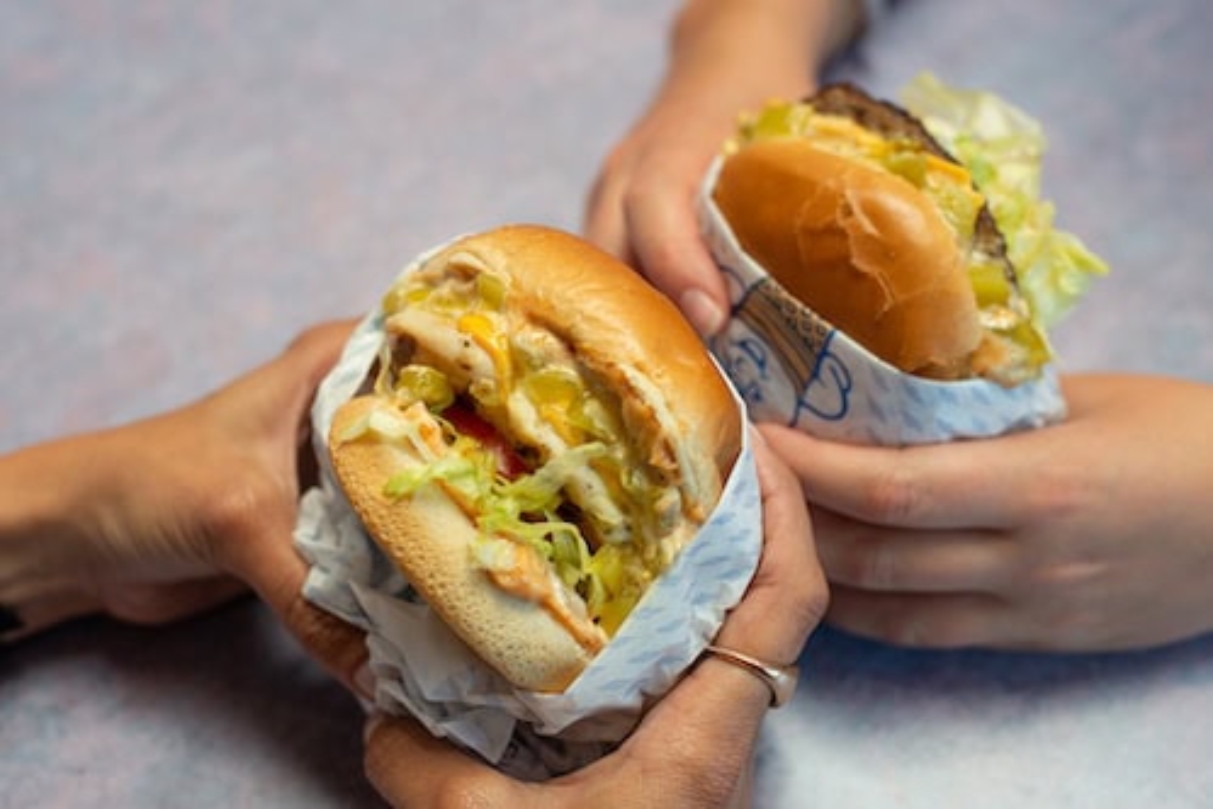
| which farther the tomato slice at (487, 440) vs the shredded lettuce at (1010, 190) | the shredded lettuce |
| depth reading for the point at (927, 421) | 0.591m |
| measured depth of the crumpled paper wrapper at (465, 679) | 0.531m |
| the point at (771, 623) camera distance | 0.541m |
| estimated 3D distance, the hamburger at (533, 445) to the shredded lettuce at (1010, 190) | 0.200m |
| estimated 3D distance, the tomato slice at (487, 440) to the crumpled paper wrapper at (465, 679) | 0.064m |
